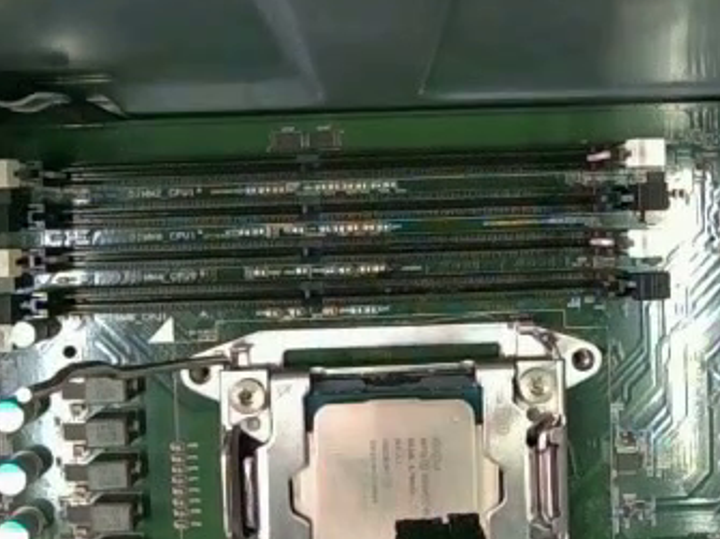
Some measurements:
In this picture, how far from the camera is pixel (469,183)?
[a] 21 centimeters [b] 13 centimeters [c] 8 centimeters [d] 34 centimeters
[a] 21 centimeters
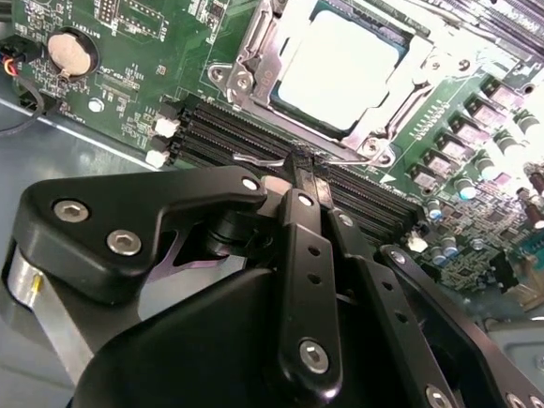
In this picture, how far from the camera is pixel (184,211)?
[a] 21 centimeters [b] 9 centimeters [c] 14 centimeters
[b] 9 centimeters
